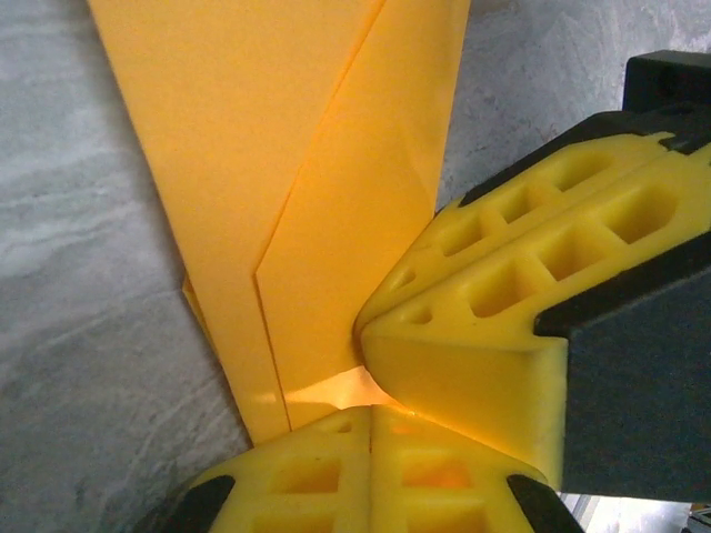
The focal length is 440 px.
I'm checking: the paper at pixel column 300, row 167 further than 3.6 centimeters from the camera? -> Yep
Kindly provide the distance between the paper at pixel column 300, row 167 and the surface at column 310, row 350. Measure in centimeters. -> Approximately 3.2 centimeters.
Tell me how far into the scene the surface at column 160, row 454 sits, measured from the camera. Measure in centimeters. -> 6.5 centimeters from the camera.
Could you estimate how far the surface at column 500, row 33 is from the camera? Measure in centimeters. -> Around 11.0 centimeters.
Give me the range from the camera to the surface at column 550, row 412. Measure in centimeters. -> It's about 6.2 centimeters away.
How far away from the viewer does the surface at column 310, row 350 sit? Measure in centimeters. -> Roughly 7.8 centimeters from the viewpoint.
